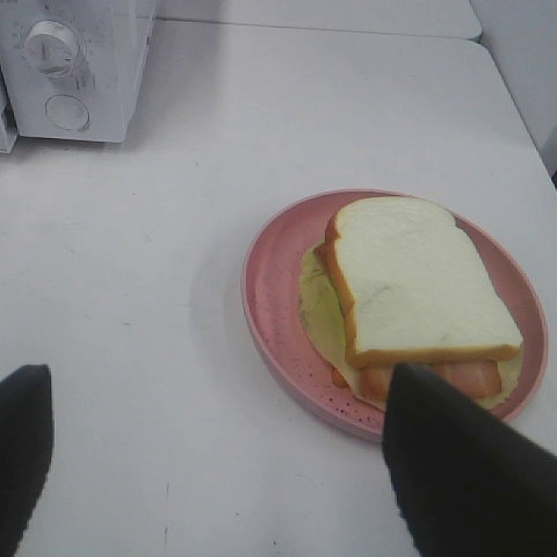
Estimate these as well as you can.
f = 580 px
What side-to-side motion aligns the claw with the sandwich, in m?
0.121 m right
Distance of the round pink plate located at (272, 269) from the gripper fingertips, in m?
Roughly 0.323 m
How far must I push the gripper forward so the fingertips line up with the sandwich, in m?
Roughly 0.249 m
